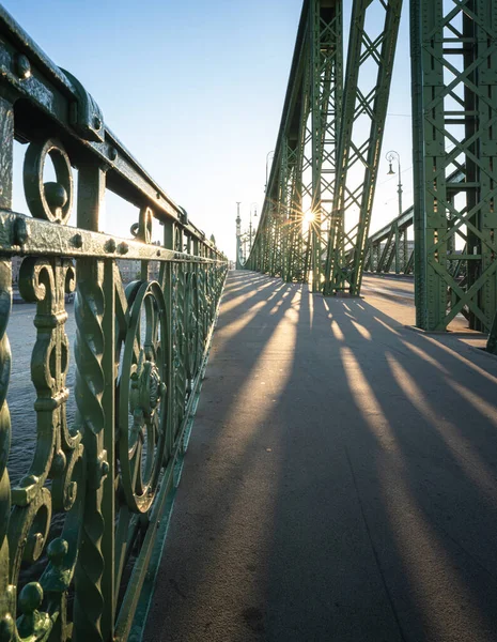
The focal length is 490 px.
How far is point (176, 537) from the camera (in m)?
1.143
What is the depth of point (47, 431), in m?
0.985
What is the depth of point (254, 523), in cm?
115.8
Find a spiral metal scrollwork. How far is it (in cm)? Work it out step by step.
Position in the image: (143, 395)
Edges: (139, 510), (148, 281)
Span in the image = √((148 − 139)² + (510 − 281)²) = 229 px
True span ≈ 52.0 cm
Distance = focal length × true span / span in the image = 490 × 52.0 / 229 = 111.3 cm
